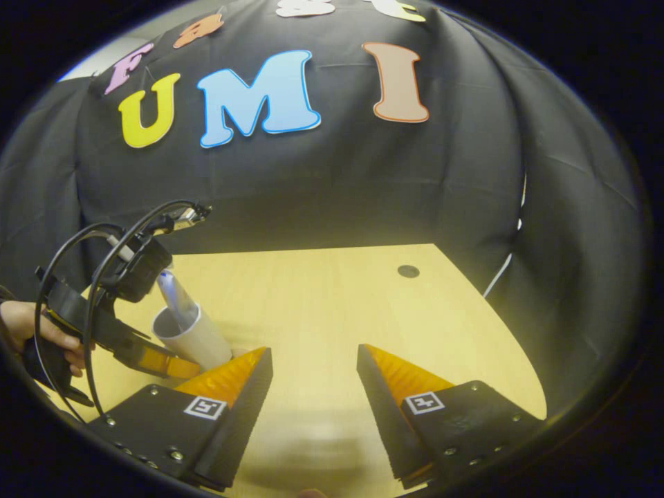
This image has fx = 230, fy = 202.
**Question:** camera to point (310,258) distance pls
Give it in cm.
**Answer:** 56.7 cm

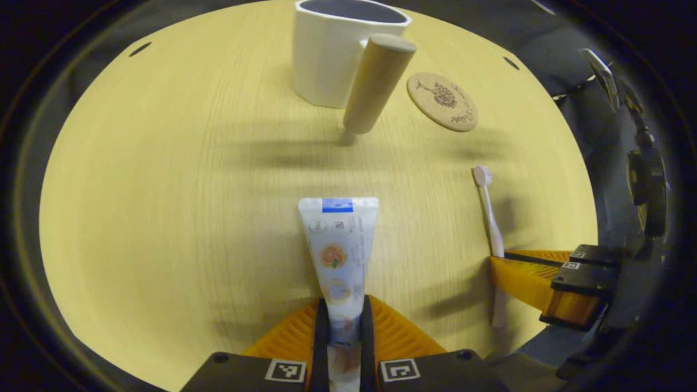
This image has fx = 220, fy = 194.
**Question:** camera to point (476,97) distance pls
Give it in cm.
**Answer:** 23.3 cm

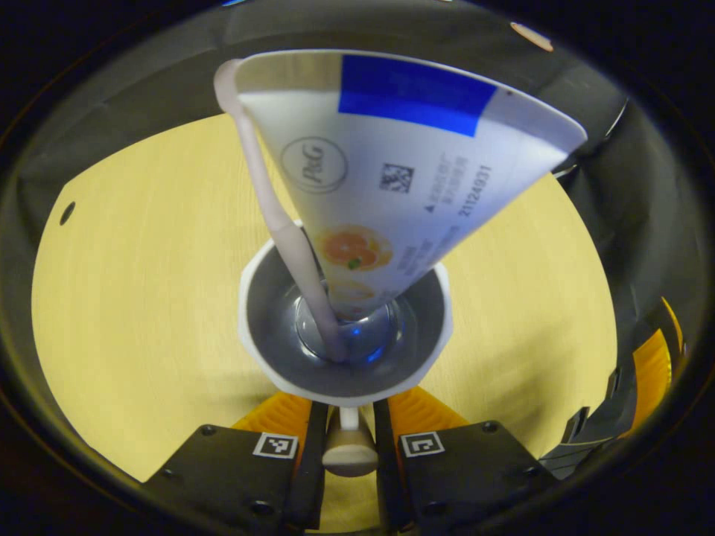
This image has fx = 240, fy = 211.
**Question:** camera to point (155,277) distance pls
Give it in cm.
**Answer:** 18.3 cm

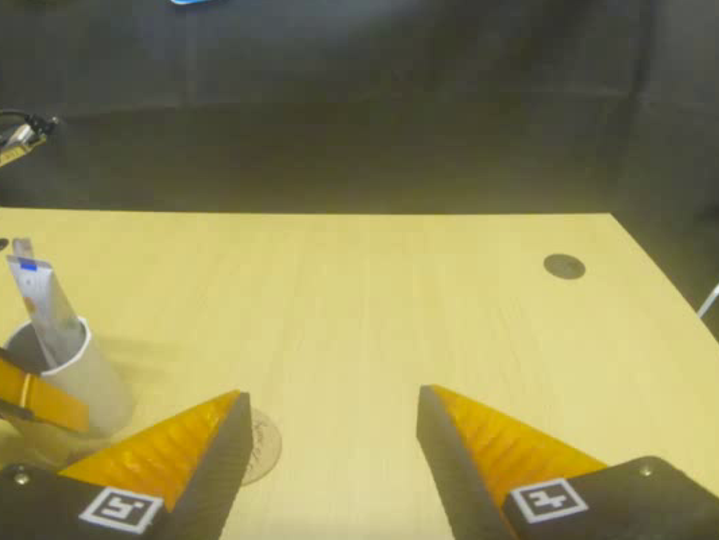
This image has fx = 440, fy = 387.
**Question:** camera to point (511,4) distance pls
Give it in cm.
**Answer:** 40.0 cm

